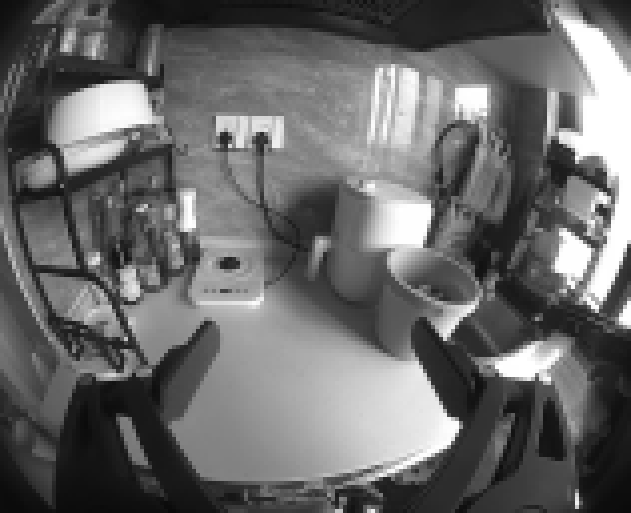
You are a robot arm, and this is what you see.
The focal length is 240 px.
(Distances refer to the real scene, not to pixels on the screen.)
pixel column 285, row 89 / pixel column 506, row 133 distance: 81 cm
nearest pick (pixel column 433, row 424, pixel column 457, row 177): pixel column 433, row 424
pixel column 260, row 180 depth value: 60 cm
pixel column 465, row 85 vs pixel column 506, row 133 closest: pixel column 465, row 85
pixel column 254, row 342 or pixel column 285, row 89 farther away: pixel column 285, row 89
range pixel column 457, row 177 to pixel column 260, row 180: 63 cm
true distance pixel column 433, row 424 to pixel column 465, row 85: 91 cm
